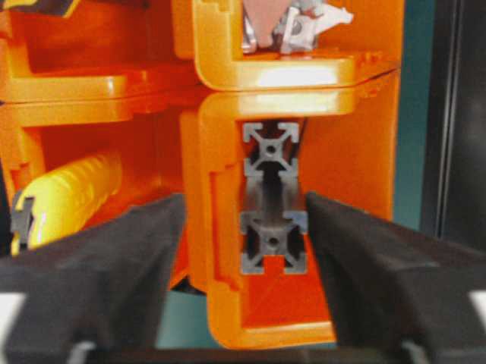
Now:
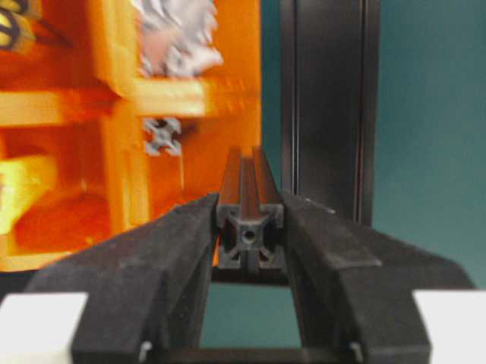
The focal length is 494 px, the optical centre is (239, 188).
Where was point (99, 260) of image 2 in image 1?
on the gripper
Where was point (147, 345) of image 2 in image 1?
on the gripper
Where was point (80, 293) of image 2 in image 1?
on the gripper
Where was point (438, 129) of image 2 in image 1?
out of view
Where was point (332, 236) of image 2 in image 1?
on the gripper
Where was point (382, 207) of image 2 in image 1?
out of view
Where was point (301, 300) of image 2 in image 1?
on the gripper
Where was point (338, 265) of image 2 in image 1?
on the gripper
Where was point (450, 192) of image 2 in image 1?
out of view
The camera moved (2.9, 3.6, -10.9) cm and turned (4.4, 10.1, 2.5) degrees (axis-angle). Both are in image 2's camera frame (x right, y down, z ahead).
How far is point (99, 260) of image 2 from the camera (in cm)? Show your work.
In image 1: it moves with the camera, so can't triangulate
Estimated depth ≈ 8.9 cm
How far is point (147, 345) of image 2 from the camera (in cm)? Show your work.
In image 1: it moves with the camera, so can't triangulate
Estimated depth ≈ 7.7 cm
